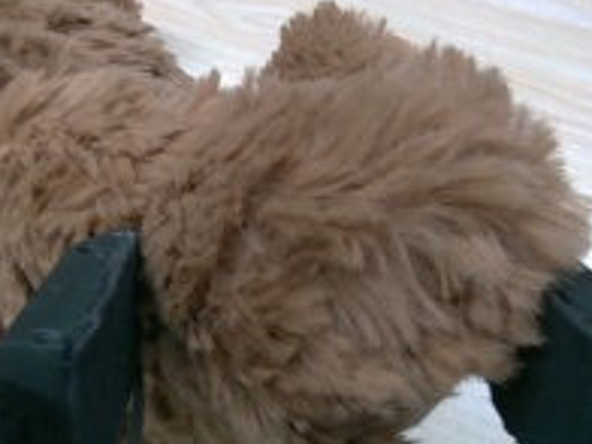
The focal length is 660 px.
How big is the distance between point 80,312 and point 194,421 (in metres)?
0.040

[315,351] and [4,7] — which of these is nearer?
[315,351]

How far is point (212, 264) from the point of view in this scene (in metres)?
0.092

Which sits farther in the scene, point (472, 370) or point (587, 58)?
point (587, 58)

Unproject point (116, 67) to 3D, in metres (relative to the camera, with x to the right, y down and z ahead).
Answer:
(-0.043, -0.037, 0.156)

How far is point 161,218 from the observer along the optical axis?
0.327 feet

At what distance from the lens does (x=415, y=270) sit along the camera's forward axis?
0.087 m

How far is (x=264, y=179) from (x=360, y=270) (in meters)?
0.019

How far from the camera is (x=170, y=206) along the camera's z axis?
0.327 feet

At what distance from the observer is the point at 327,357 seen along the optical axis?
87 millimetres

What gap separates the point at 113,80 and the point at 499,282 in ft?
0.294

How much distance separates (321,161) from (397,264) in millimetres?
18

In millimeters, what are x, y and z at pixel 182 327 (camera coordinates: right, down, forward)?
(-17, 15, 94)

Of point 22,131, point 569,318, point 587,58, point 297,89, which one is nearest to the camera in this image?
point 569,318

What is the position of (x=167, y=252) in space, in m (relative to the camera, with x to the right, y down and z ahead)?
(-0.019, 0.004, 0.096)

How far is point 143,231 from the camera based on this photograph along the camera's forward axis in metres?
0.103

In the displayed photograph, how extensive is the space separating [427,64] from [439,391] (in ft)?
0.158

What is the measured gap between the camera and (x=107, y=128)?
0.121 metres

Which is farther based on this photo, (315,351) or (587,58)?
(587,58)

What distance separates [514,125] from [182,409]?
67mm

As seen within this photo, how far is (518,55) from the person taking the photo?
28.8cm

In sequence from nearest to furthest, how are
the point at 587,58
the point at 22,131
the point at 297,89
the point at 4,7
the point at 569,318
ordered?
the point at 569,318, the point at 297,89, the point at 22,131, the point at 4,7, the point at 587,58

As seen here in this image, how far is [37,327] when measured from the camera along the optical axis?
0.235 feet
